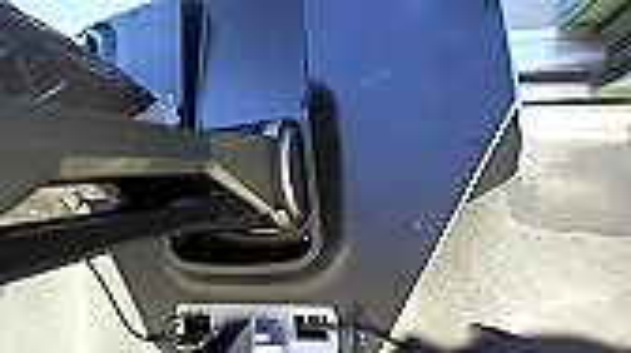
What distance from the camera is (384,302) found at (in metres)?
0.368

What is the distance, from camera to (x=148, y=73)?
52.1 cm

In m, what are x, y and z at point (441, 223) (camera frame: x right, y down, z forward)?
(0.135, 0.050, 0.359)

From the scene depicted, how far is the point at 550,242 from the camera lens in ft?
2.026

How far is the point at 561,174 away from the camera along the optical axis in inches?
24.43

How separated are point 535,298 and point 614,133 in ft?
1.085

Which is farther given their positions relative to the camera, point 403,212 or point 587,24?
point 587,24

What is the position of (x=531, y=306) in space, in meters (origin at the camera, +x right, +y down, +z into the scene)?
(0.400, 0.239, 0.620)

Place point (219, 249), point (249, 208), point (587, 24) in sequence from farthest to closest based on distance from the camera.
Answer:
point (587, 24), point (219, 249), point (249, 208)

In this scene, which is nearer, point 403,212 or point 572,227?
point 403,212

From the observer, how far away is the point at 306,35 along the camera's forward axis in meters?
0.429

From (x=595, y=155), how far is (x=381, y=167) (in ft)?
1.613

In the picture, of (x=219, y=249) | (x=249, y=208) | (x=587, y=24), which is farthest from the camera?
(x=587, y=24)

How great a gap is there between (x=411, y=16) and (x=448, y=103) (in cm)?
11.2

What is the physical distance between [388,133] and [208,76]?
281mm

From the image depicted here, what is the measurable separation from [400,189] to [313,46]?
205mm

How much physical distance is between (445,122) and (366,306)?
0.723ft

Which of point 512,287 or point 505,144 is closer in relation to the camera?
point 505,144

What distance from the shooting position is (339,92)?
402mm

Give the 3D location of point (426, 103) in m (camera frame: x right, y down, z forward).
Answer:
(0.125, -0.082, 0.377)

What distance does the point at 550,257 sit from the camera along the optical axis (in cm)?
61.6

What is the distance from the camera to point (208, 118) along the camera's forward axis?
485mm

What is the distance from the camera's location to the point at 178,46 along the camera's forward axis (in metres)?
0.511
